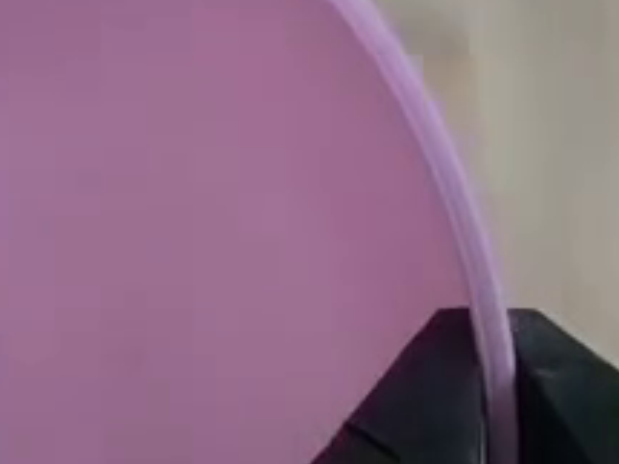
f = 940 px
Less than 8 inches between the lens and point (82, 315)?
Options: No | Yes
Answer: Yes
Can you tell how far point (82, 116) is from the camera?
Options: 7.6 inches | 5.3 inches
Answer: 5.3 inches
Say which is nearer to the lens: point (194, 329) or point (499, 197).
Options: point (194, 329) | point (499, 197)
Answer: point (194, 329)
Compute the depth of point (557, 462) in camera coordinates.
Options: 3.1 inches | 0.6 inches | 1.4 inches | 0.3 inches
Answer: 3.1 inches
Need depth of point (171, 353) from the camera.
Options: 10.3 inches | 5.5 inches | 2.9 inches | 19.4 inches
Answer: 5.5 inches
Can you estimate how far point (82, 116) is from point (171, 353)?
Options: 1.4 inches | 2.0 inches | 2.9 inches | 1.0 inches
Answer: 1.4 inches
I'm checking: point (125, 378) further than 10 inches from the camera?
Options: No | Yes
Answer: No
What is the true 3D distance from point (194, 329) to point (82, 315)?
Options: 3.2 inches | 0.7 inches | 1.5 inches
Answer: 0.7 inches
